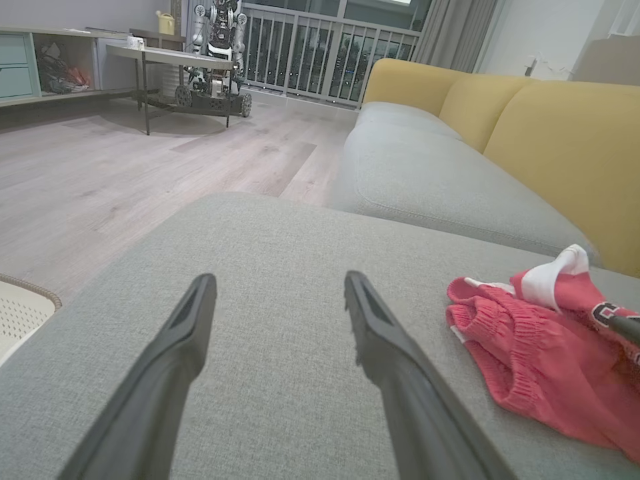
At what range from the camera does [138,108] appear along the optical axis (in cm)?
223.8

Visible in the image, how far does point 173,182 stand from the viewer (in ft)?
4.403

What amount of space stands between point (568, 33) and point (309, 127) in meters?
1.719

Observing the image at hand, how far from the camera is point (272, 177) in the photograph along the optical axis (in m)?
1.628

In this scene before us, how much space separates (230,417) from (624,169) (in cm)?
96.8

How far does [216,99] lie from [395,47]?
6.131 feet

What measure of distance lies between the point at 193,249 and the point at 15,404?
207mm

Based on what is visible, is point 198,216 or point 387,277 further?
point 198,216

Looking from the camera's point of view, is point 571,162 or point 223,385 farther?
point 571,162

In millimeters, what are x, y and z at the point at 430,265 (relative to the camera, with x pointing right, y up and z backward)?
(132, -30, -419)

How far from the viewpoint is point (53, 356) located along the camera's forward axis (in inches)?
8.68

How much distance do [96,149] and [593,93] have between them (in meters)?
1.962

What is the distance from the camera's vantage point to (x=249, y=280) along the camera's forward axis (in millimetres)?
325

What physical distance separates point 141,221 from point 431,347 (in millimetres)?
1054

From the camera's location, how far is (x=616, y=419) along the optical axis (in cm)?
23.5

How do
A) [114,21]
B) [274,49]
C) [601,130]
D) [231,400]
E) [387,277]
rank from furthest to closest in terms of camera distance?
[274,49], [114,21], [601,130], [387,277], [231,400]

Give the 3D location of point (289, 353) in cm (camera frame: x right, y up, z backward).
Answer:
(-2.5, -8.9, -26.0)

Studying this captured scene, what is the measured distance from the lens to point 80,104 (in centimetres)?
207.3

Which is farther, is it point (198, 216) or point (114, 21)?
point (114, 21)

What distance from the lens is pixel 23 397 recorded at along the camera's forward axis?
19.3 cm

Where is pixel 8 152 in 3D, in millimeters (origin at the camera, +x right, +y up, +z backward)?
(-1395, 394, -1246)

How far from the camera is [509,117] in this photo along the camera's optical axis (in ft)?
4.641

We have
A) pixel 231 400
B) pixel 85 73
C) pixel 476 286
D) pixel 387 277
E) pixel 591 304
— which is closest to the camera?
pixel 231 400
